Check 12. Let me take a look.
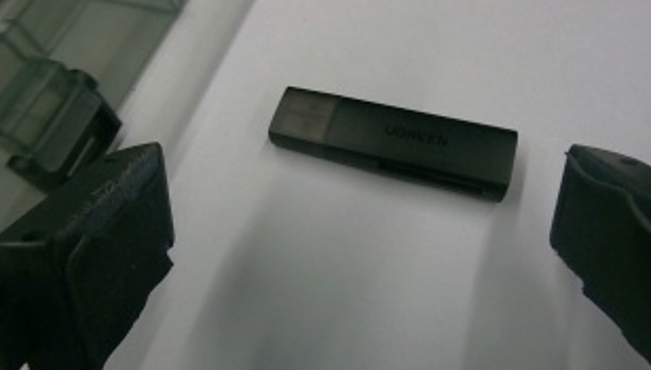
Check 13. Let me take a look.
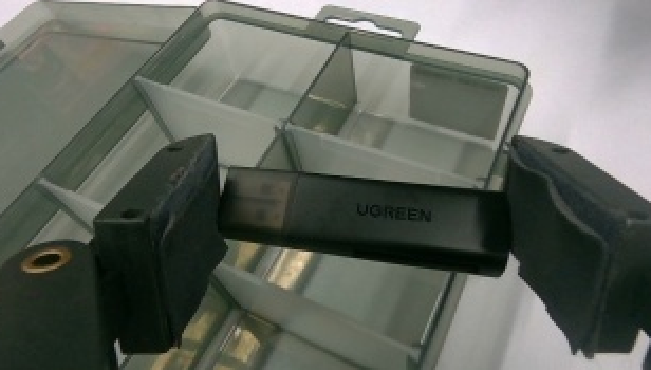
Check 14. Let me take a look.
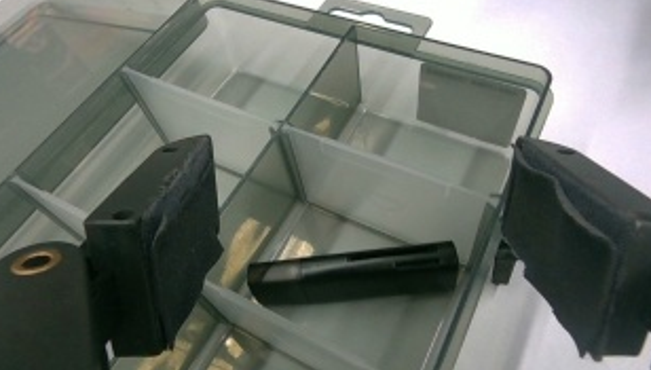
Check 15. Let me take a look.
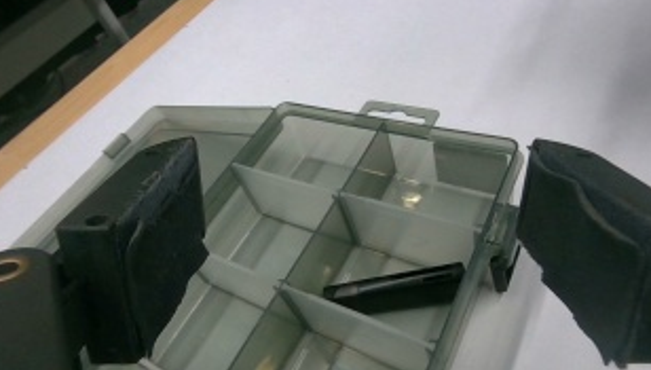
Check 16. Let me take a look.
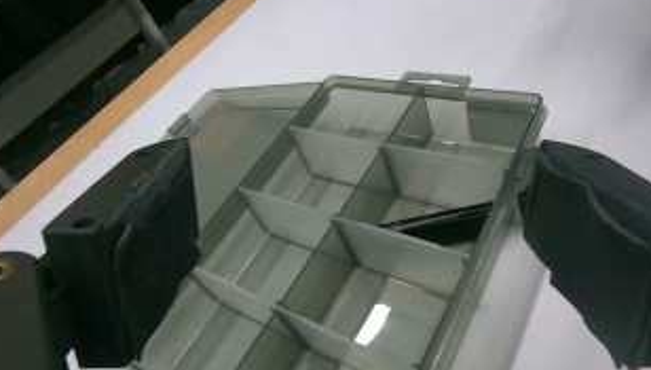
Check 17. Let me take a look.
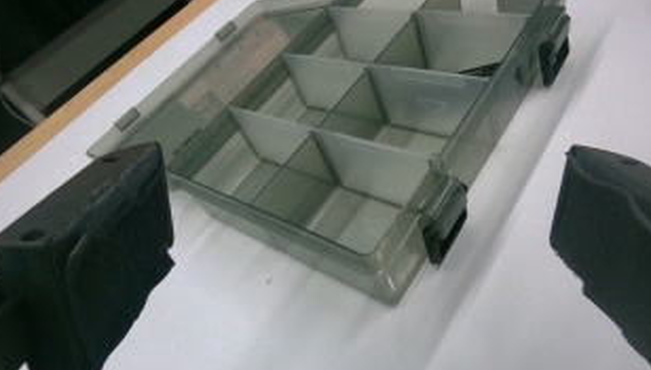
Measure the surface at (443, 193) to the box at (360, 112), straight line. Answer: about 80 millimeters
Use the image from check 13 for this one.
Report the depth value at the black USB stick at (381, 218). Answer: about 91 millimeters
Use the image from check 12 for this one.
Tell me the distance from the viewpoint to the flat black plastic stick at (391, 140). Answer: about 115 millimeters
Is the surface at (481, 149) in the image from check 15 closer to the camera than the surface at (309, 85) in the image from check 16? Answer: yes
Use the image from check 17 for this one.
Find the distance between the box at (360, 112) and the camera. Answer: about 237 millimeters
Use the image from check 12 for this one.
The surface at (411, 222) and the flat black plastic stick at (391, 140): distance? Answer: about 21 millimeters
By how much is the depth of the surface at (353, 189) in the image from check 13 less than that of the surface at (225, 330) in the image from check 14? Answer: 48 millimeters
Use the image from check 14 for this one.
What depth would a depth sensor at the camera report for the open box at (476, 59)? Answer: about 142 millimeters
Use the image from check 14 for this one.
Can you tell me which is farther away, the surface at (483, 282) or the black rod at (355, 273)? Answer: the black rod at (355, 273)
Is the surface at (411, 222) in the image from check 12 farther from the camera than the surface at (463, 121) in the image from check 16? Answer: no
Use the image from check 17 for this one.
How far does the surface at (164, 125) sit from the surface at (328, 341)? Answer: about 223 millimeters
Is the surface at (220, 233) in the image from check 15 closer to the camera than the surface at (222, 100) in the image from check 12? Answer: no
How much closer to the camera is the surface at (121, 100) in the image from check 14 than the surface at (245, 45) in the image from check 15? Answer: 244 millimeters
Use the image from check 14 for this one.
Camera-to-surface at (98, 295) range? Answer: about 69 millimeters
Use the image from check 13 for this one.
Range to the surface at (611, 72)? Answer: about 195 millimeters
